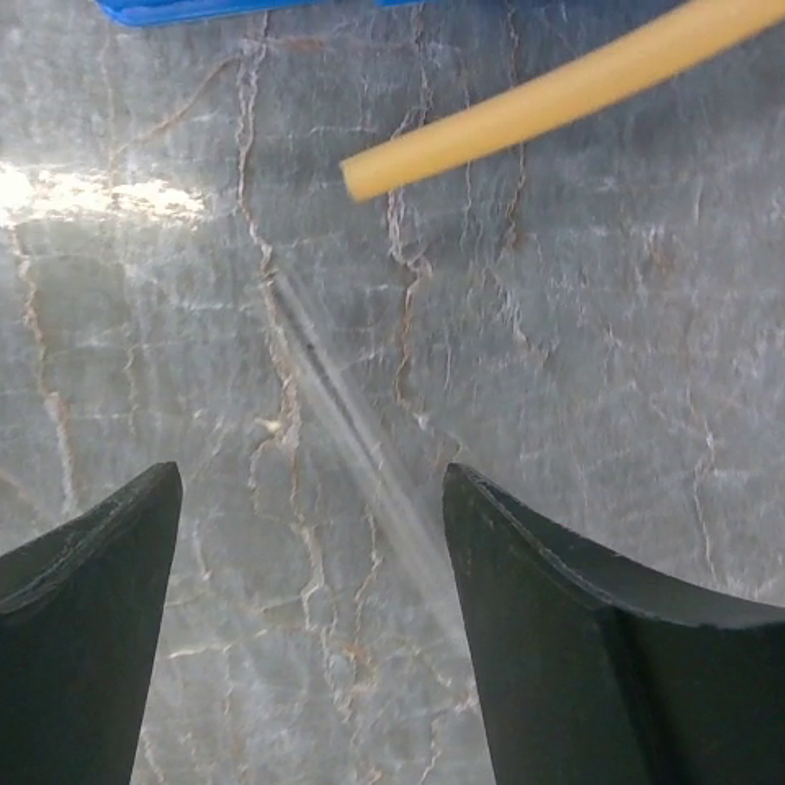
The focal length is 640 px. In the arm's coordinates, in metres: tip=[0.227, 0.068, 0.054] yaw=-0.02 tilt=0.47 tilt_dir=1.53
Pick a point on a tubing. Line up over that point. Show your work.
Tubing: at (697, 31)
Where the gripper would land: (308, 402)
Error right in the image: about 0.050 m
Error up in the image: about 0.088 m
Image right, in the arm's axes = (cos(yaw), sin(yaw)) = (cos(-0.02), sin(-0.02)) = (1.000, -0.020)
Image up, in the arm's axes = (-sin(yaw), cos(yaw)) = (0.020, 1.000)
Move = error right * image right + error up * image up = 0.050 * (1.000, -0.020) + 0.088 * (0.020, 1.000) = (0.052, 0.087) m
Target = tip + move = (0.227, 0.068) + (0.052, 0.087) = (0.279, 0.155) m
Distance to move = sqrt(0.052^2 + 0.087^2) = 0.101 m
Lined up before the move (within 0.02 m)? 0.101 >= 0.02, so no
